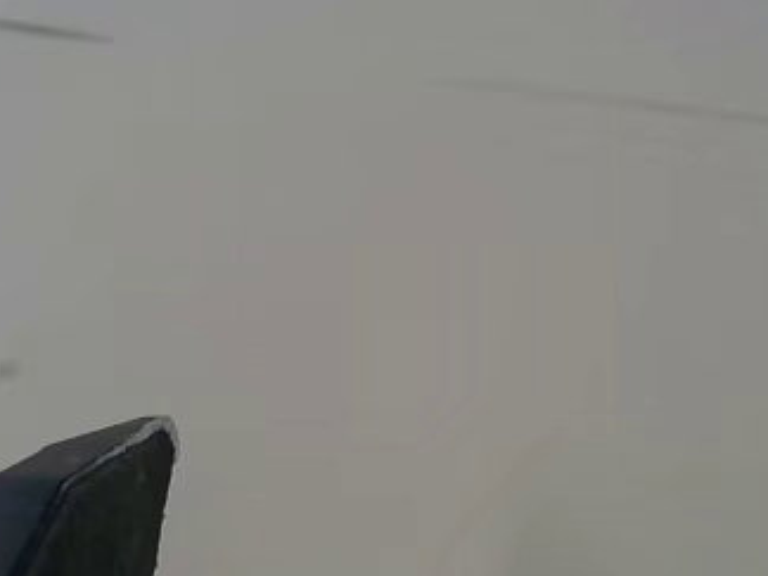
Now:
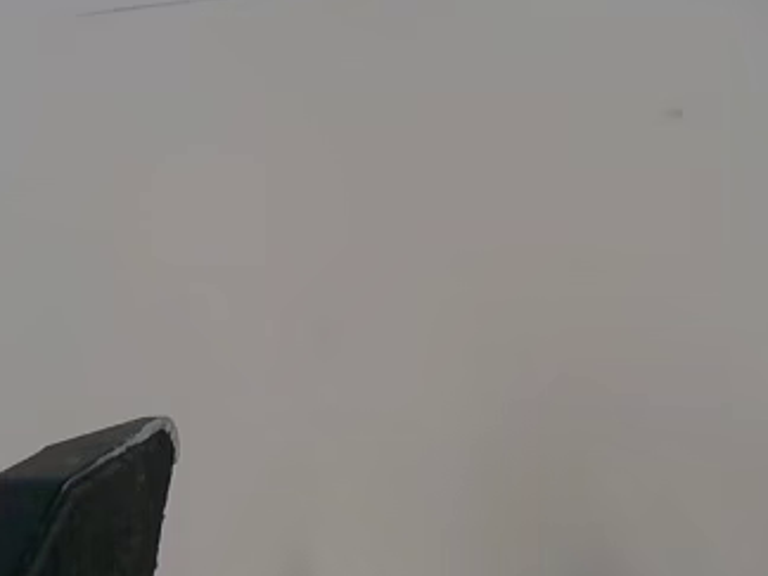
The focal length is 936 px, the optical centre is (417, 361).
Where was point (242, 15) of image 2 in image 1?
[613, 127]
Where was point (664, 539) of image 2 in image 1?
out of view
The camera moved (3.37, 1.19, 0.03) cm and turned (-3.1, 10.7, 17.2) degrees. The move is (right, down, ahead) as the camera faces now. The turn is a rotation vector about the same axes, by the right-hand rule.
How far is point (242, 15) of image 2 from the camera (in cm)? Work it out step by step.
Match in image 1: (613, 127)
Lens distortion: small
Without the rotation = (613, 127) rotated by (3.1, -10.7, -17.2) degrees = (355, 55)
Parallax in x = 355 − 242 = 113 px
Pixels from centre = 355 − 417 = -62 px
Depth = (focal length × move right − pixels from centre × move ahead) ÷ parallax = (936 × 3.37 − (-62) × 0.03) ÷ 113 = (3154.32 − (-1.86)) ÷ 113 = 3156.18 ÷ 113 = 27.9 cm
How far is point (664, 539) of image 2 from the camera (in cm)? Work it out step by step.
Match in image 1: out of view, so can't triangulate
Depth ≈ 13.9 cm
